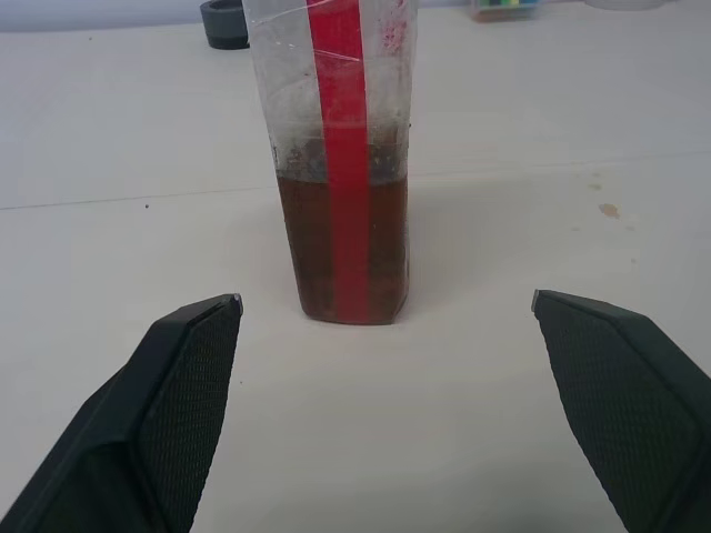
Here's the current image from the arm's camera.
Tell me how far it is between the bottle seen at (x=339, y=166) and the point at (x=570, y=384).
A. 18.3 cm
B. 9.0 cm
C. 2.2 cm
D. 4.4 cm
B

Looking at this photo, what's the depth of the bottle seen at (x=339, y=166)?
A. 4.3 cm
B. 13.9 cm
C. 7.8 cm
B

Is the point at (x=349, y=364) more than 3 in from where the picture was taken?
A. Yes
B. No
A

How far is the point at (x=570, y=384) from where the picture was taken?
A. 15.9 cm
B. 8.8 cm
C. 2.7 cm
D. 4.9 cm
B

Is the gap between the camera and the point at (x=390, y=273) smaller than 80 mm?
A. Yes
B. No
B

